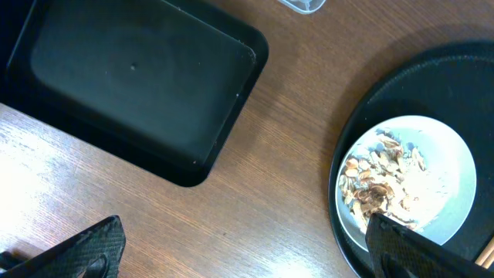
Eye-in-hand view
TCP lateral offset to the black tray at [134, 70] ... 133mm to the left
end effector tip to the bowl at [419, 131] distance ... 322mm
up-down alignment to the black tray at [134, 70], tool frame ... 17mm up
